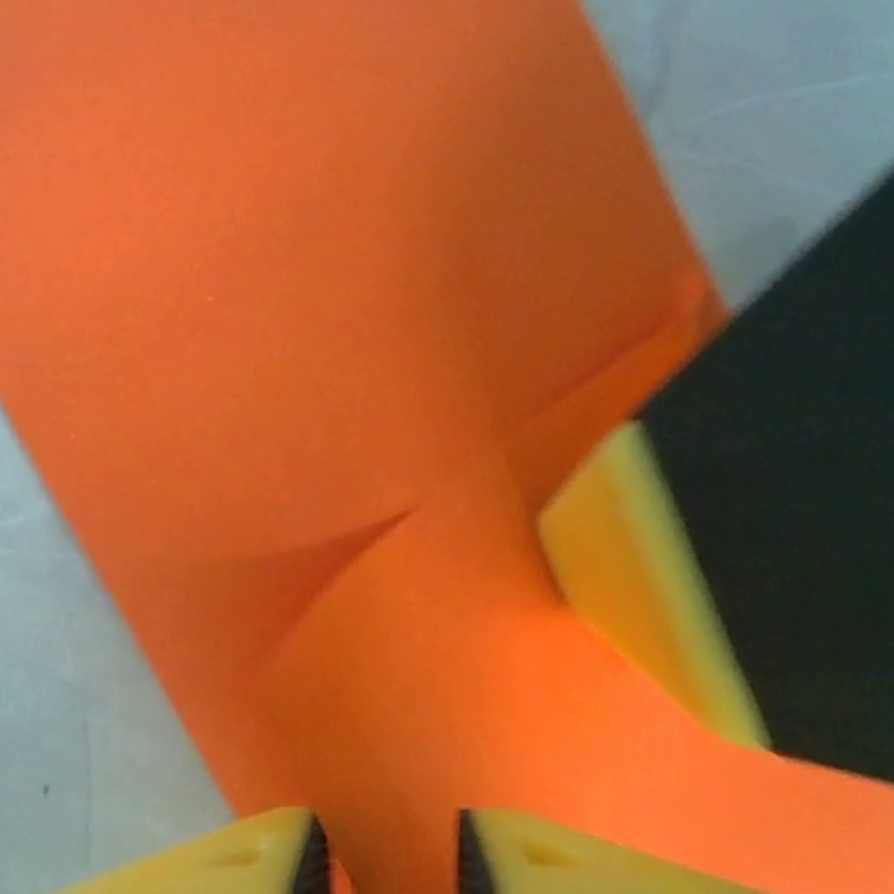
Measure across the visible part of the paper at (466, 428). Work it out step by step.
Real size ≈ 9.3 cm
Endpoints: (132, 627), (710, 284)
Size in pixels = √((710 − 132)² + (627 − 284)²) = 672 px
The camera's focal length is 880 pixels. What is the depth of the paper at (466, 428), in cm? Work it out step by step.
Depth = focal length × real size / size in pixels = 880 × 9.3 / 672 = 12.2 cm
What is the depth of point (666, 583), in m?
0.085
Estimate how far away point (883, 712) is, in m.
0.073
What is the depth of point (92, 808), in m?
0.108
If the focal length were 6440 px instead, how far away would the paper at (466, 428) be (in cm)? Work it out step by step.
Depth = focal length × real size / size in pixels = 6440 × 9.3 / 672 = 89.1 cm
